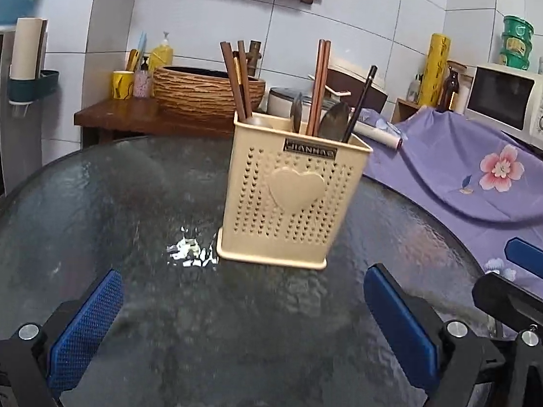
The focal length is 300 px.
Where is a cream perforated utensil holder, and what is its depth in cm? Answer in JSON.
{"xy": [291, 196], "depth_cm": 30.2}
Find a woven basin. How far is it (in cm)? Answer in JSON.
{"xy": [208, 91], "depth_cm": 83.7}
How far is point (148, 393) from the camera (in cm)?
16.9
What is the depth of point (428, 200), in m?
0.764
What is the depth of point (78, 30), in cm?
74.4
